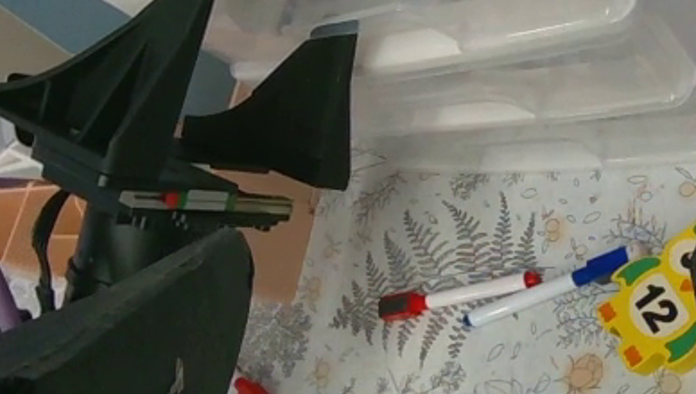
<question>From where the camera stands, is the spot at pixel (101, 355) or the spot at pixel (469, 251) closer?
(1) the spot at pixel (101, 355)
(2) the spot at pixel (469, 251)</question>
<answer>1</answer>
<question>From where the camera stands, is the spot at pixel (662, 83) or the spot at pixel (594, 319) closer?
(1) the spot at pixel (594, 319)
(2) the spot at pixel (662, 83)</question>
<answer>2</answer>
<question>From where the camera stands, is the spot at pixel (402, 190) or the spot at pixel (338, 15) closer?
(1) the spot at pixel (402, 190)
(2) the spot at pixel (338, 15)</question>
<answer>2</answer>
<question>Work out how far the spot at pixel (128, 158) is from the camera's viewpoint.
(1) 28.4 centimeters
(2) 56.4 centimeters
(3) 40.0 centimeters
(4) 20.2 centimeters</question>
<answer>1</answer>
